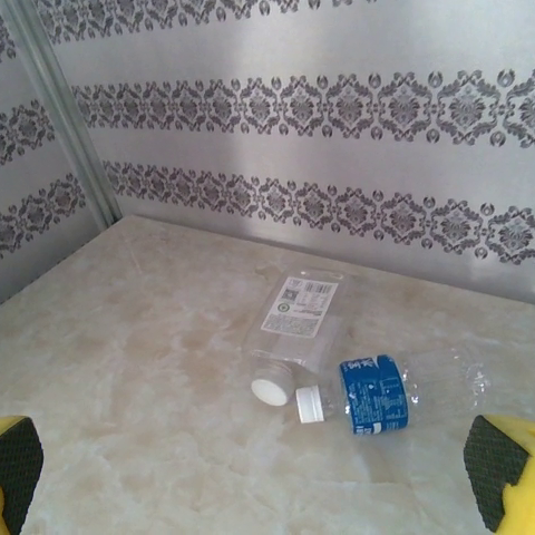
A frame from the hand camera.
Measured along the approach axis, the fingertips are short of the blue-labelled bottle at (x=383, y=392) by 8 in.
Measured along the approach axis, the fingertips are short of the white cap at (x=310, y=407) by 9 in.
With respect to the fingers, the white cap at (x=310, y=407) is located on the right.
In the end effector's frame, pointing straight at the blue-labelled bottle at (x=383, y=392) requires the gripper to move down.
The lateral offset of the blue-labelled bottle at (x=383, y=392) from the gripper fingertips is 4 in to the right.
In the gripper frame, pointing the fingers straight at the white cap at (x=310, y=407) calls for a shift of 2 in to the right and 8 in down.
